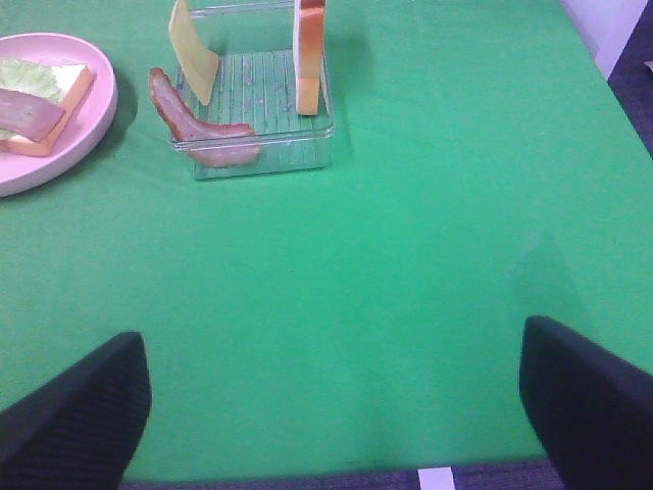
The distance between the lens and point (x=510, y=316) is 35.6 centimetres.
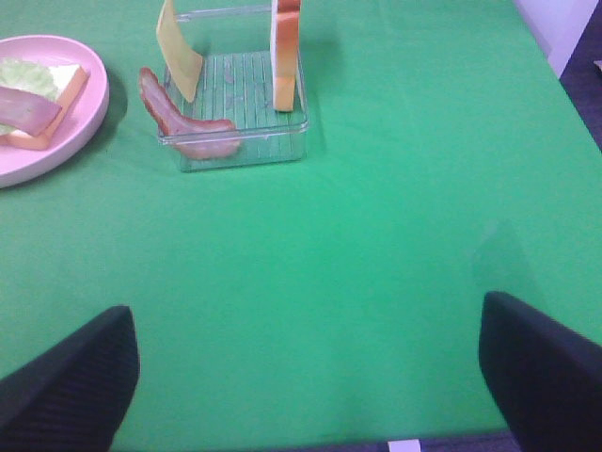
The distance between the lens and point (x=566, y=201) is 40.4 centimetres.
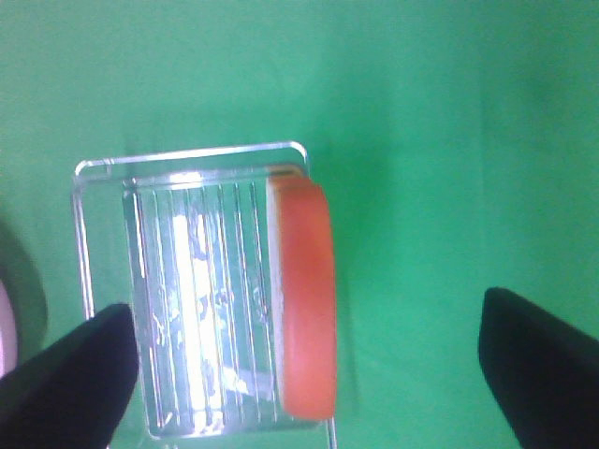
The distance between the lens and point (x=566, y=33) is 29.3 centimetres.
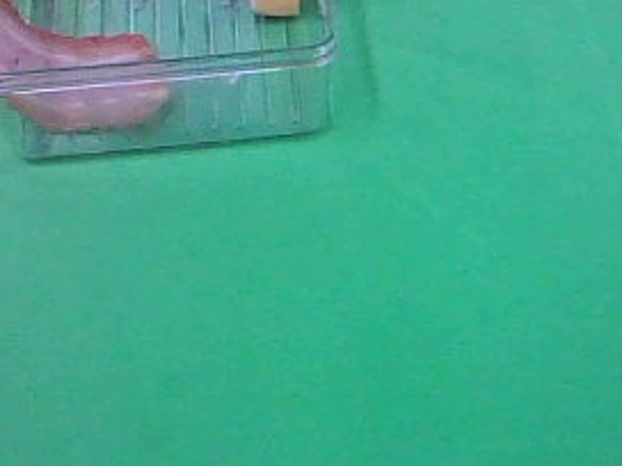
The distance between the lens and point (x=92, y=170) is 43.8 centimetres.
